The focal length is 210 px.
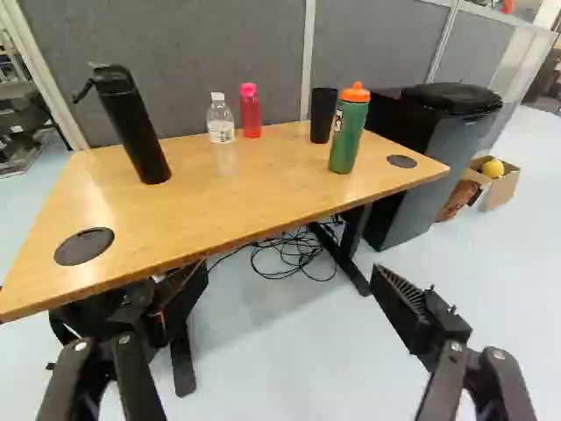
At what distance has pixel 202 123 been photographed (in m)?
0.821

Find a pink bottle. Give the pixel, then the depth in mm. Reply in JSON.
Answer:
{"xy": [250, 110], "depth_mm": 732}

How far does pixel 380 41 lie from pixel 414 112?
394mm

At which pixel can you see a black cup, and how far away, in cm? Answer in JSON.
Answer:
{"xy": [323, 117], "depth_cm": 70.9}

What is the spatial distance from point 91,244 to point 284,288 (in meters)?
0.824

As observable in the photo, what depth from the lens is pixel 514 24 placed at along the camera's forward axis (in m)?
1.252

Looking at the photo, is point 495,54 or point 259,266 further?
point 495,54

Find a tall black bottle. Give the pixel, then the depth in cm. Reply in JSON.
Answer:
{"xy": [132, 123], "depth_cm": 42.6}

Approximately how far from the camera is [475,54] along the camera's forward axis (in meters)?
1.268

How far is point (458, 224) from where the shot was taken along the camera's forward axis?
1490 millimetres

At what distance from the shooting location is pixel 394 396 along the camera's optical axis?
741mm

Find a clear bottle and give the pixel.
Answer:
(220, 121)

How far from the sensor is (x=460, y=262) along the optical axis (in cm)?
123.5

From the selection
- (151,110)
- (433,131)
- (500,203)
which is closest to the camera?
(151,110)

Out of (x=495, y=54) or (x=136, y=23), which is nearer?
(x=136, y=23)

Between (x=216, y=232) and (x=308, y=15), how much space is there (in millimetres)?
880

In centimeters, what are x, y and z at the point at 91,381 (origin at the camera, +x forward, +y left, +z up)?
(9.6, 9.4, -7.8)

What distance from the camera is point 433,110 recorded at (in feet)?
2.594

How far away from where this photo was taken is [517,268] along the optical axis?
120.4 cm

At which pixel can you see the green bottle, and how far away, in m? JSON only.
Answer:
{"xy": [348, 135], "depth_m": 0.534}

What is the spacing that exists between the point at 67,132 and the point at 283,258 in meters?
1.006

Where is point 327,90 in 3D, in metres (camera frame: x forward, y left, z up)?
(0.666, -0.126, 0.409)

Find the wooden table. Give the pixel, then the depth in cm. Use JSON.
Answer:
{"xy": [255, 197], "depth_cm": 50.8}
